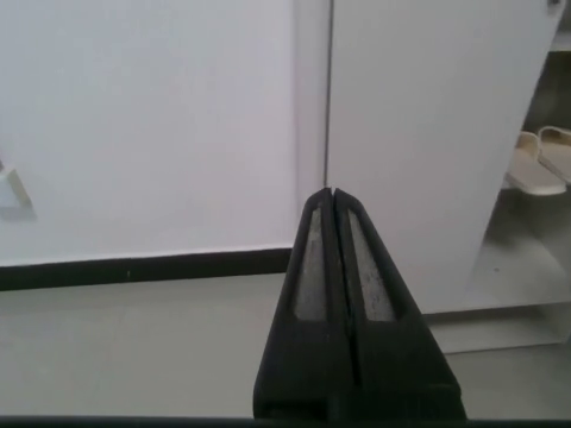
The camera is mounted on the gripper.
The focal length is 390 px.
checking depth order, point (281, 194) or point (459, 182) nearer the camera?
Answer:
point (459, 182)
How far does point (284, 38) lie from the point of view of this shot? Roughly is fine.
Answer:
573 mm
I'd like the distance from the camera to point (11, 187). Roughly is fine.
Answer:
652 mm
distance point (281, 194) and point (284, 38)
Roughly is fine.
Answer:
263 mm
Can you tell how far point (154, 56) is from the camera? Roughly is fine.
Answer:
576 mm
